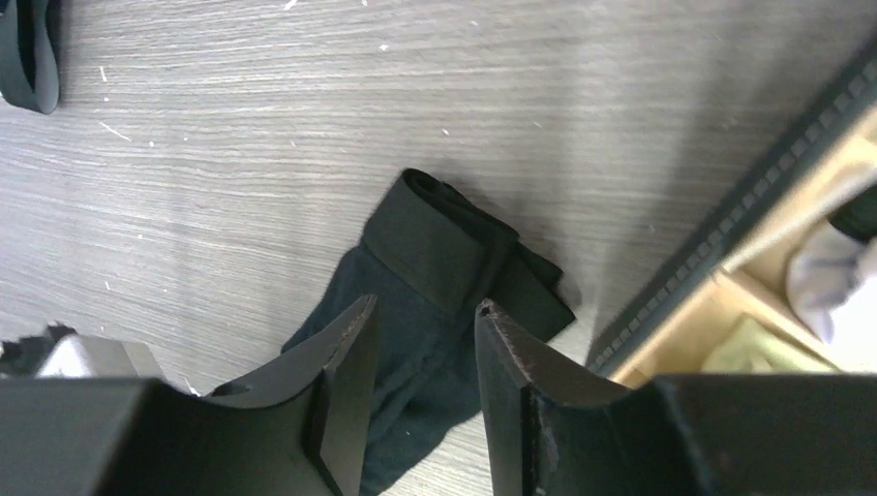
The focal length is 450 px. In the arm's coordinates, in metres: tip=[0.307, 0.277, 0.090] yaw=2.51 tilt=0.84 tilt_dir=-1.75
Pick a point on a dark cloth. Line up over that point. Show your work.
Dark cloth: at (440, 257)
Spot straight below the gripper: (471, 282)
Offset right in the picture: about -0.013 m
Offset up in the picture: about 0.010 m
Picture right, in the arm's axes = (cos(yaw), sin(yaw)) = (cos(2.51), sin(2.51)) = (-0.807, 0.590)
Picture up, in the arm's axes = (-sin(yaw), cos(yaw)) = (-0.590, -0.807)
Move = offset right * picture right + offset up * picture up = -0.013 * (-0.807, 0.590) + 0.010 * (-0.590, -0.807) = (0.005, -0.016) m
New position = tip + move = (0.307, 0.277) + (0.005, -0.016) = (0.312, 0.261) m
Length of the move = sqrt(0.005^2 + (-0.016)^2) = 0.017 m
Already lined up (within 0.02 m)? 0.017 < 0.02, so yes
